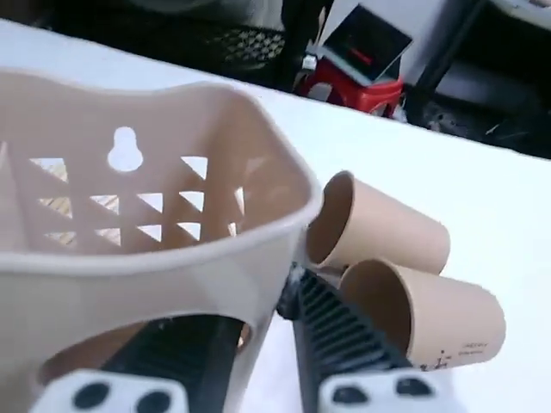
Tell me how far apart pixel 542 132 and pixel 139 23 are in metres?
1.657

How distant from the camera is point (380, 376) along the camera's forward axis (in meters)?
0.078

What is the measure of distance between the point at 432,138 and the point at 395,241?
24.6 centimetres

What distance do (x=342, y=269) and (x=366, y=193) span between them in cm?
5.9

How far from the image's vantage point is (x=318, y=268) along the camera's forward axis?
0.931ft

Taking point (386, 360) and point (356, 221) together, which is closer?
point (386, 360)

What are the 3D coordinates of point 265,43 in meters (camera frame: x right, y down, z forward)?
(-0.009, -0.289, 0.719)

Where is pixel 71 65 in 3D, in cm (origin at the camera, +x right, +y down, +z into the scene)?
(-18.8, -12.7, 37.0)

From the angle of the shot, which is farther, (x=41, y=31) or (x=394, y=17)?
(x=394, y=17)

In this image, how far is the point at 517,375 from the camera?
0.908 ft

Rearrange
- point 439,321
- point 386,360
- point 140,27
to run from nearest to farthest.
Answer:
point 386,360 < point 439,321 < point 140,27

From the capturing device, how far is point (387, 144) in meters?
0.429

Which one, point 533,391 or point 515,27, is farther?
point 515,27

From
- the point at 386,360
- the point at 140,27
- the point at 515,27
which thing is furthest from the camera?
the point at 515,27

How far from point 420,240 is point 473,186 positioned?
189 millimetres

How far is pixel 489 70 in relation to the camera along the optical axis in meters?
1.867

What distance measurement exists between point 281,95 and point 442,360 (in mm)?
314

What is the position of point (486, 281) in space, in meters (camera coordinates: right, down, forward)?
(0.182, 0.068, 0.331)

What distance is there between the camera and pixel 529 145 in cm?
167.7

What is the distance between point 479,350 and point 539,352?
110 millimetres

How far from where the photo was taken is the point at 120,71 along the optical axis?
384 mm

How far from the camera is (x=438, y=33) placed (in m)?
1.839

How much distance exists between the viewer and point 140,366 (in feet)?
0.272
